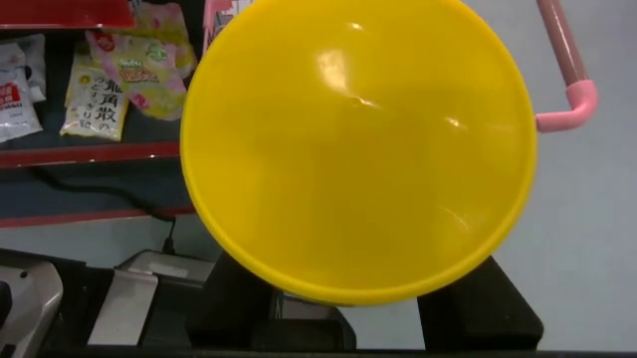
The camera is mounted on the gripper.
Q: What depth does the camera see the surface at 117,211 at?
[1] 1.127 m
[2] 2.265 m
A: 1
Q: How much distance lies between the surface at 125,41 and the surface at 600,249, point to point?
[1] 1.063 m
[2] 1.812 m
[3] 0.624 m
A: 2
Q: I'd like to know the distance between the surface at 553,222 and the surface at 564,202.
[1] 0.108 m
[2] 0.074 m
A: 1
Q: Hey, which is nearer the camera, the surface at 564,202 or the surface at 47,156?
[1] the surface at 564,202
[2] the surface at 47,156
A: 2
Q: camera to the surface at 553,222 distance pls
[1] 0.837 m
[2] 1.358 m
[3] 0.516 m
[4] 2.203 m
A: 2
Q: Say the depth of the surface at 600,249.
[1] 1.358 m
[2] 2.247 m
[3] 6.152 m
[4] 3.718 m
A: 1
